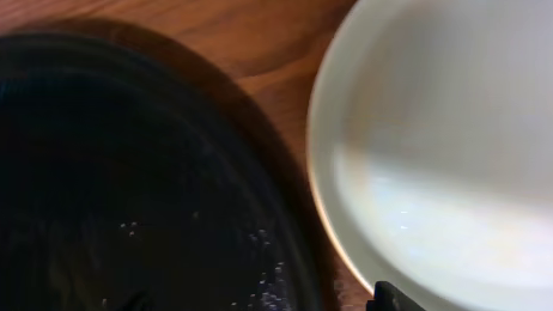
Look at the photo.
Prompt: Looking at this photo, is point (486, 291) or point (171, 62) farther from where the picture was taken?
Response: Point (171, 62).

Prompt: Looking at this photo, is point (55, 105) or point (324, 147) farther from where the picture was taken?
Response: Point (55, 105).

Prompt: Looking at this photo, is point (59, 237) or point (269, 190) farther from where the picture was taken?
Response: Point (59, 237).

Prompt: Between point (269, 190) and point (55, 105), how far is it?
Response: 146 millimeters.

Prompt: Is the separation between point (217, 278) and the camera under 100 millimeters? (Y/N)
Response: N.

